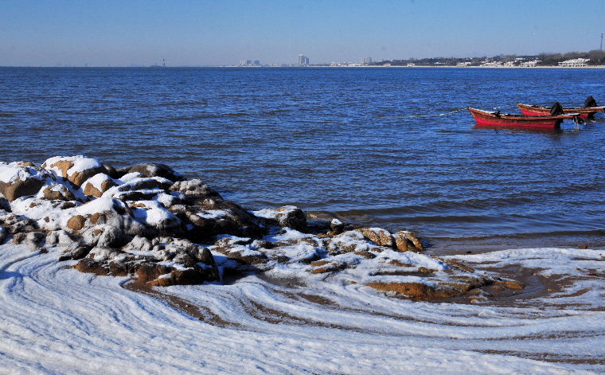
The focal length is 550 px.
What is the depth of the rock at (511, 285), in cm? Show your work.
Edges: (495, 284), (524, 285)
True span ≈ 38.2 cm
Span in pixels = √((524 - 495)² + (285 - 284)²) = 29 px
Distance from the camera = focal length × true span / span in pixels = 550 × 38.2 / 29 = 724.5 cm
